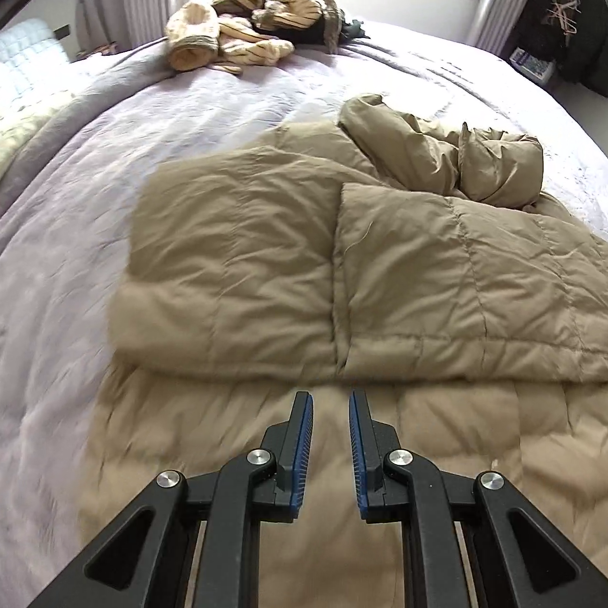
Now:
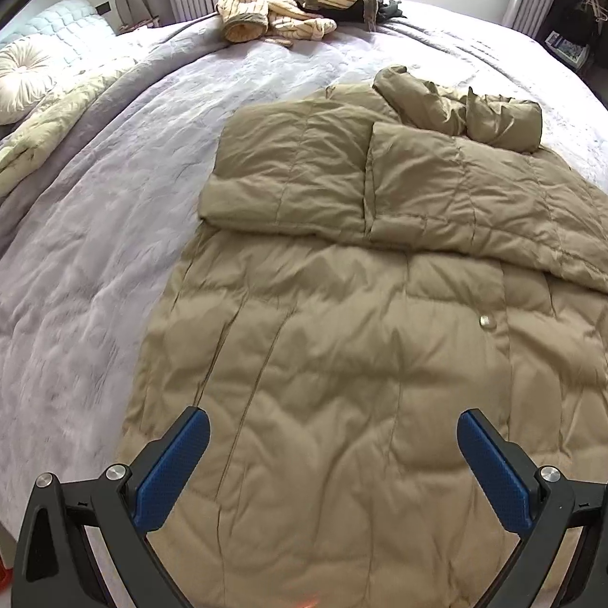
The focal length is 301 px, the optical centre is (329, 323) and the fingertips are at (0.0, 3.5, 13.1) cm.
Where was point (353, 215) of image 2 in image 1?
[318, 339]
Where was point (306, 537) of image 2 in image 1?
out of view
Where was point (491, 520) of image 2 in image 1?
out of view
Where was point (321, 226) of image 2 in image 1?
[275, 365]
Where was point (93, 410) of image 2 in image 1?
[50, 557]
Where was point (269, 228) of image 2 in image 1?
[201, 373]
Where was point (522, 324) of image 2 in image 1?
[538, 460]
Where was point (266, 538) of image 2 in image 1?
out of view
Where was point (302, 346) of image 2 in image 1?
[268, 544]
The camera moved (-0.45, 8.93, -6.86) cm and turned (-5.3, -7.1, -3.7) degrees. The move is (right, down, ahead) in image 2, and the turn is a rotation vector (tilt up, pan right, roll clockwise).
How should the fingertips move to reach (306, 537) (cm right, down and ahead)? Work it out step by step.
Same point in image 1: out of view, so can't triangulate
Estimated depth: about 16.0 cm
Right of the camera: about -1.5 cm
Down from the camera: about 13.9 cm
From the fingertips = (right, down, depth) - fingertips = (-1.5, 13.9, 16.0) - (0.0, 3.5, 13.1) = (-1.5, 10.4, 2.9) cm
Would the fingertips close on that exact spot? no
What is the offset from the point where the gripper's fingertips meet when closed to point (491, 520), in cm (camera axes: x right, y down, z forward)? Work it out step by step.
Same point in image 1: out of view, so can't triangulate
Estimated depth: about 15.6 cm
Right of the camera: about 11.6 cm
Down from the camera: about 14.0 cm
From the fingertips = (right, down, depth) - fingertips = (11.6, 14.0, 15.6) - (0.0, 3.5, 13.1) = (11.6, 10.5, 2.5) cm
Would the fingertips close on that exact spot? no
